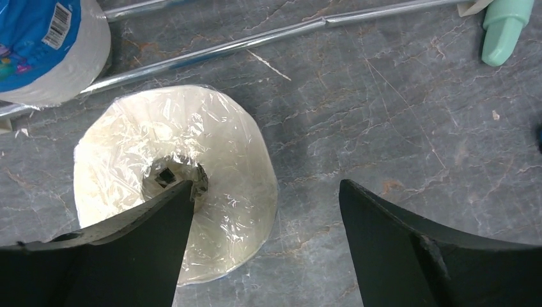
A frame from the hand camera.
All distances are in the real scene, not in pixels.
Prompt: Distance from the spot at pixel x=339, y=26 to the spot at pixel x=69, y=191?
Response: I get 11.3 inches.

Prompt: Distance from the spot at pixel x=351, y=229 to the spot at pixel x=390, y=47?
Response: I get 8.0 inches.

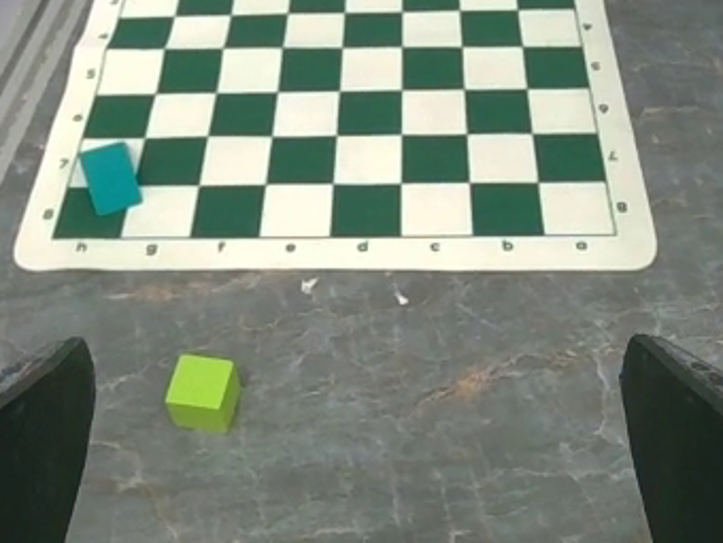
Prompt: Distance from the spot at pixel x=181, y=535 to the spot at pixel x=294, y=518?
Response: I get 1.9 inches.

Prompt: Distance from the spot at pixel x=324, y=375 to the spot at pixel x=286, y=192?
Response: I get 4.6 inches.

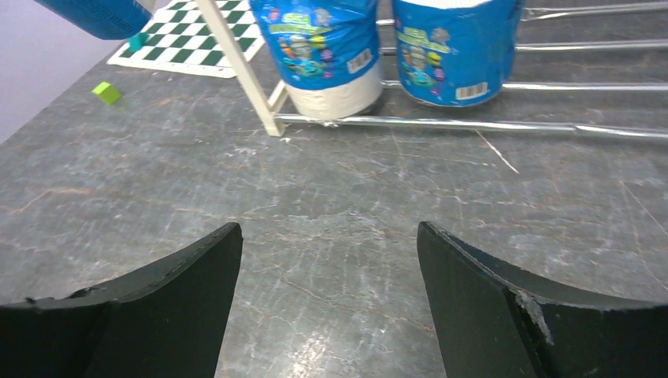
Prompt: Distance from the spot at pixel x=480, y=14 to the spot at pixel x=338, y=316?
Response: I get 9.9 inches.

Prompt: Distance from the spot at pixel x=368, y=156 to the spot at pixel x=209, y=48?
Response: I get 15.1 inches.

